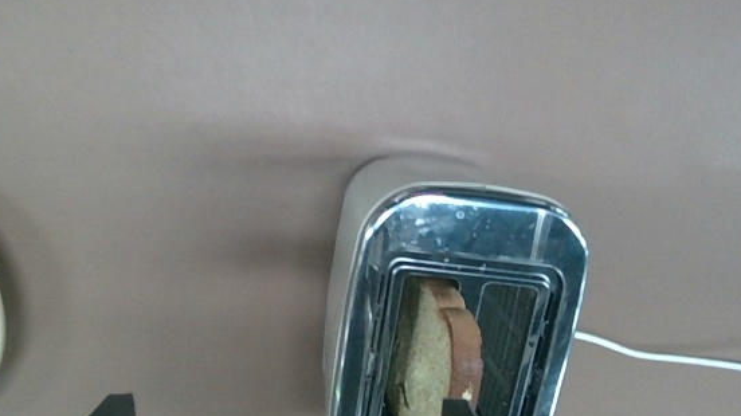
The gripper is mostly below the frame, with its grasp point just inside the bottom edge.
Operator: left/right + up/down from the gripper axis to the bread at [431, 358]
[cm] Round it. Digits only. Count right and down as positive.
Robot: 7, 4
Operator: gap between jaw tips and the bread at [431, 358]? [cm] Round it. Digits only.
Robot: 17
